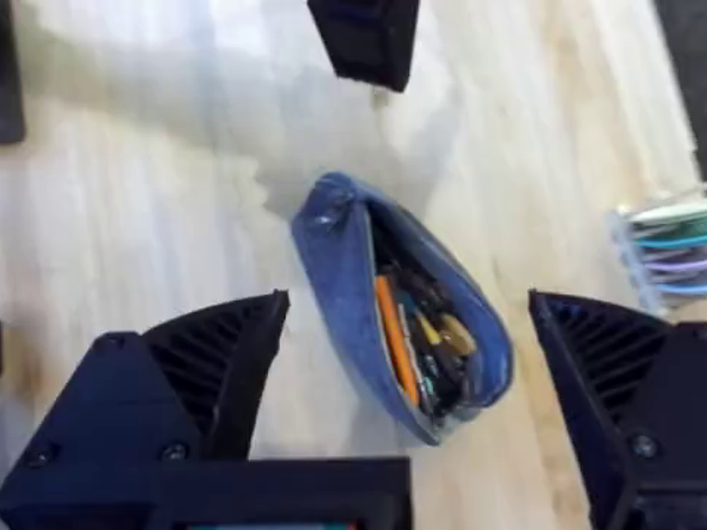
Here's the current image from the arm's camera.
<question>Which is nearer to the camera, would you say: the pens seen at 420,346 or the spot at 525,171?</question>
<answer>The pens seen at 420,346.</answer>
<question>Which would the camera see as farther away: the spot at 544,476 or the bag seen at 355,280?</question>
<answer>The spot at 544,476.</answer>
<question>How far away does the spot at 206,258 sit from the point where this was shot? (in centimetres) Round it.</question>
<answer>Roughly 46 centimetres.</answer>
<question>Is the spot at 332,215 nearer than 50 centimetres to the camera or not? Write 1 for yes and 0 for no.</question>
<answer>1</answer>
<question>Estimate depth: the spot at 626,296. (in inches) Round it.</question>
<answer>Roughly 22 inches.</answer>
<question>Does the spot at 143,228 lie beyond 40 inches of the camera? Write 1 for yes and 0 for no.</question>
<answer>0</answer>
